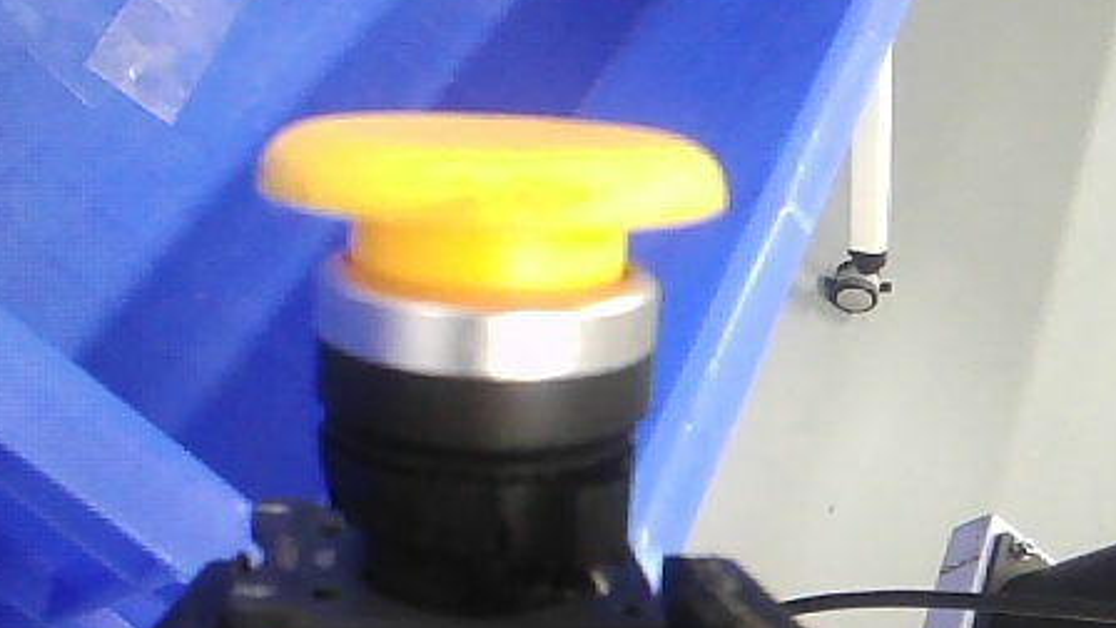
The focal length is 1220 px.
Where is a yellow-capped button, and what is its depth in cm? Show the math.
Position in the image: (474, 208)
Endpoints: (302, 206), (723, 206)
Size in the image = 723 − 302 = 421 px
Actual size ≈ 3.6 cm
Distance from the camera = focal length × actual size / size in the image = 1220 × 3.6 / 421 = 10.4 cm
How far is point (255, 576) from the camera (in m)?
0.111
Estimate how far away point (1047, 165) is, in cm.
202.9
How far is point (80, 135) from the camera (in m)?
0.365
